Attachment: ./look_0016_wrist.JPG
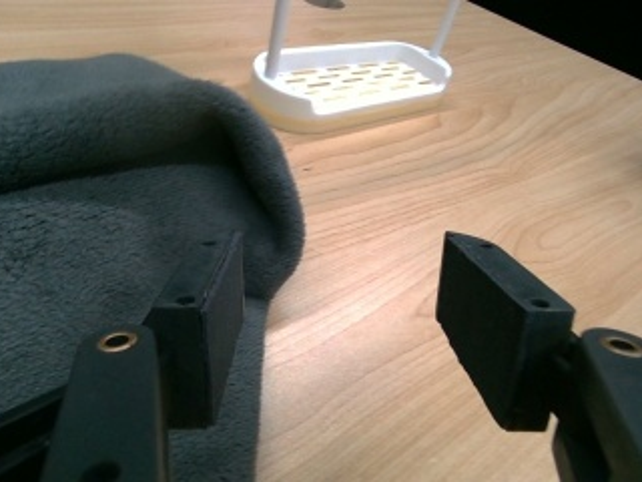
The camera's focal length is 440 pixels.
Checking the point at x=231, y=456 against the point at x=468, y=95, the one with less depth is the point at x=231, y=456.
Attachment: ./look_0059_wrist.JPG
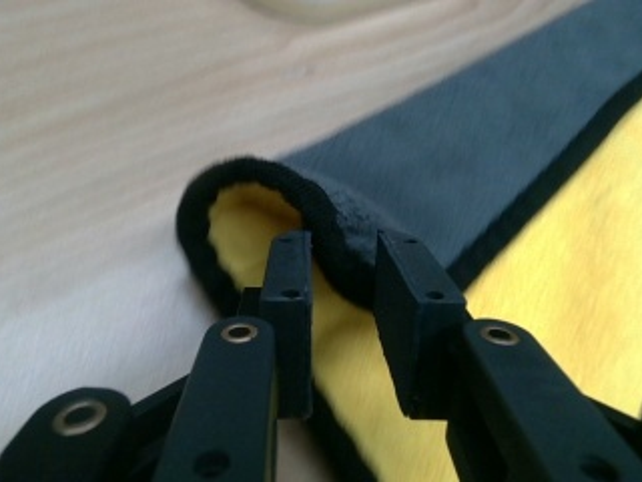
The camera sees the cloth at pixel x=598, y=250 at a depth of 6.7 inches.
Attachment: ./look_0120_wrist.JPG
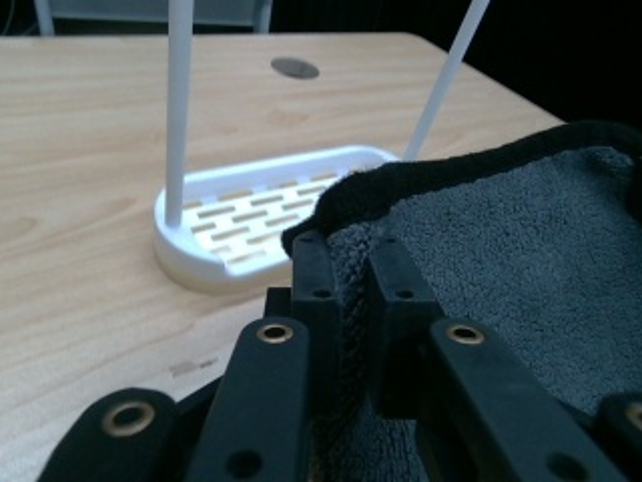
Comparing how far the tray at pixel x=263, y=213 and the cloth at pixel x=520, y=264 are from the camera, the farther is the tray.
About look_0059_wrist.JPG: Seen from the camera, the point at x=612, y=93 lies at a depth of 8.9 inches.
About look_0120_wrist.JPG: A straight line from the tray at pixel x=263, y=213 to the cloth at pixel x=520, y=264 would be 5.5 inches long.
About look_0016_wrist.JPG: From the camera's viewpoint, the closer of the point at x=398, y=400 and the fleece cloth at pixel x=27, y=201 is the fleece cloth at pixel x=27, y=201.
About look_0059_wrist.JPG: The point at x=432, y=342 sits 3.0 inches from the camera.
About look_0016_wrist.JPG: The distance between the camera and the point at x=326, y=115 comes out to 10.8 inches.
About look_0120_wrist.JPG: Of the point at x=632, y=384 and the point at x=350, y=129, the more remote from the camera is the point at x=350, y=129.
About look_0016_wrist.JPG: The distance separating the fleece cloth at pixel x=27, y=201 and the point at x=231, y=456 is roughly 3.6 inches.
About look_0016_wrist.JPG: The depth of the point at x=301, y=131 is 10.9 inches.
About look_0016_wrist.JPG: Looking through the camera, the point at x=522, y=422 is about 3.0 inches away.
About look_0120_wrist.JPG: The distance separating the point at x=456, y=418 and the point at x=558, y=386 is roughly 3.8 inches.
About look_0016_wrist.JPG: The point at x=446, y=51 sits 17.6 inches from the camera.
